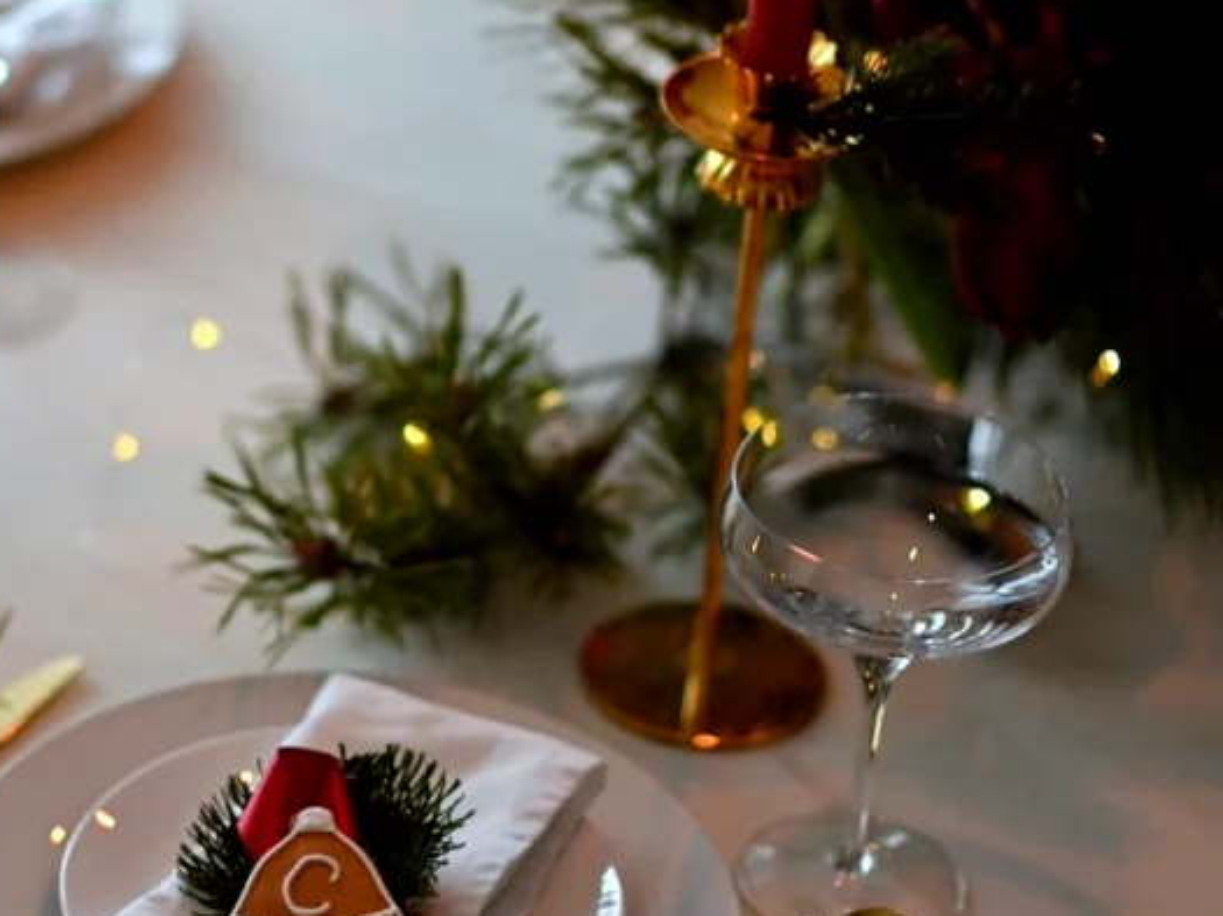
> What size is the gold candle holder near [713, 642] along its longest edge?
Around 0.26 metres.
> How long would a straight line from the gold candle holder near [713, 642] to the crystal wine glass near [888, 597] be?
Around 0.16 metres.
